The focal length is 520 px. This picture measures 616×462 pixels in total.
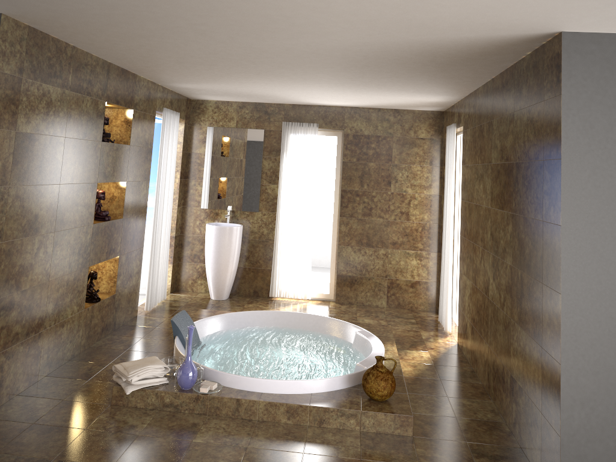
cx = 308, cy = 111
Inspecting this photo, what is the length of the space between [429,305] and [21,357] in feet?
14.9

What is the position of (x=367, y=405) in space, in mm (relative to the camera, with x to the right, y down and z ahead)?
(392, 1945, 3442)

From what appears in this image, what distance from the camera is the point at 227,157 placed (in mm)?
6861

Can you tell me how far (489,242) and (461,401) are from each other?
3.93 feet

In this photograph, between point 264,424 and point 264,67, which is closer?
point 264,424

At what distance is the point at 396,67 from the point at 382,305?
11.9 feet

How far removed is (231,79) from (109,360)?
2.68 m

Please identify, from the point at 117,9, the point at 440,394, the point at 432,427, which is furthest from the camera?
the point at 440,394

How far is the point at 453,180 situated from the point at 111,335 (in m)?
3.79

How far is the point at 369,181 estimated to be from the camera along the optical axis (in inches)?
263

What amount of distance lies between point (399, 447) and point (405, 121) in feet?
13.5

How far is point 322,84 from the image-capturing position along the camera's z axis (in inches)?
204

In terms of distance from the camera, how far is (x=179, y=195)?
6705 mm

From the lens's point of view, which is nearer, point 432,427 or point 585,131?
point 585,131

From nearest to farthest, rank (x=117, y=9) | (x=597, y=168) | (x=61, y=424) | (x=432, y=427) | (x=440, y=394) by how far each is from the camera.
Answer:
(x=597, y=168), (x=117, y=9), (x=61, y=424), (x=432, y=427), (x=440, y=394)

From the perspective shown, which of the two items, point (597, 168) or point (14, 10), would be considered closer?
point (597, 168)

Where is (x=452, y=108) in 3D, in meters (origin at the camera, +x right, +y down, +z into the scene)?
(1.70, -0.03, 6.10)

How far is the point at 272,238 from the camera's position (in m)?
6.70

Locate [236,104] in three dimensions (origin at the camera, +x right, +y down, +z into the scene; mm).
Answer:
(-952, -94, 6942)

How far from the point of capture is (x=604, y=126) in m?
2.84

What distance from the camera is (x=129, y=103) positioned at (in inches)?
201

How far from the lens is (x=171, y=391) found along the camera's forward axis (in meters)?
3.48

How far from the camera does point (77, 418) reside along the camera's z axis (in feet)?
10.8
